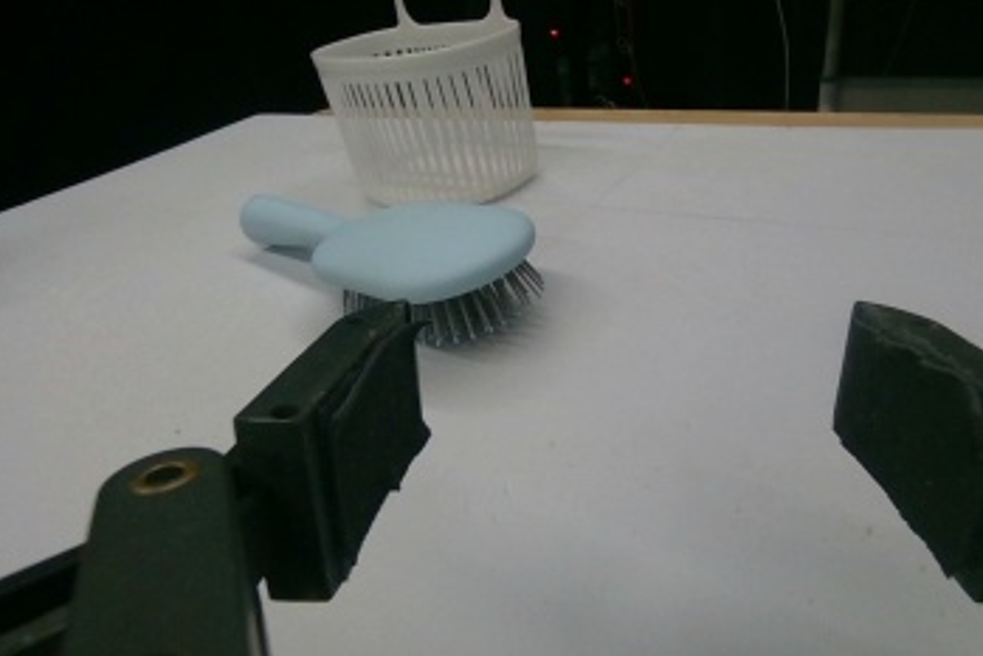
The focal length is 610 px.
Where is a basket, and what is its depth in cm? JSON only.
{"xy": [423, 83], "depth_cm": 32.8}
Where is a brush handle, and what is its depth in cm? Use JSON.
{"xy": [280, 221], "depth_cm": 33.7}
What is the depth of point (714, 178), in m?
0.367
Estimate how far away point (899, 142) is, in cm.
37.3
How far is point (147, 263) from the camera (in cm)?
37.8
